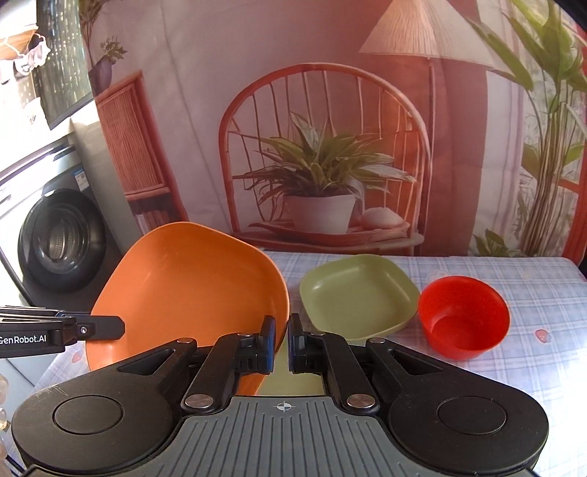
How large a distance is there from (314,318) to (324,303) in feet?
0.14

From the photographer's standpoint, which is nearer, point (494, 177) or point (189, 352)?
point (189, 352)

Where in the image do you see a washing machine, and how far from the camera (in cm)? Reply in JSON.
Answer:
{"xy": [55, 235], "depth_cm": 105.1}

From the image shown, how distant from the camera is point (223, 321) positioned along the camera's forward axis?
16.8 centimetres

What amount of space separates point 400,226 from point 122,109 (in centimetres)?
68.2

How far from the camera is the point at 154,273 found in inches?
7.63

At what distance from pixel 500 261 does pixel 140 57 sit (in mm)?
813

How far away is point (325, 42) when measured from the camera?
0.35 m

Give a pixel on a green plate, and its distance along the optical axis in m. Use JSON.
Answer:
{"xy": [357, 295], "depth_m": 0.377}

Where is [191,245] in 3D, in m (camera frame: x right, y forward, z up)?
(-0.064, 0.191, 0.007)

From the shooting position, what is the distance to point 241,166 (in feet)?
1.75

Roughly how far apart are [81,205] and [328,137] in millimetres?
1237

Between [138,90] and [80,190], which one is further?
[80,190]

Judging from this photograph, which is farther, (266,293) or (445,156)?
(445,156)

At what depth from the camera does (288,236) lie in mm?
608

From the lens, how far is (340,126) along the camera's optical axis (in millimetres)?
436

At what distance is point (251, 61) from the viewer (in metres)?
0.40

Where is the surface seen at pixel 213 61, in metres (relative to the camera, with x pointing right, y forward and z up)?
(-0.126, 0.409, 0.363)

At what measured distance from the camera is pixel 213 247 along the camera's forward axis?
185mm
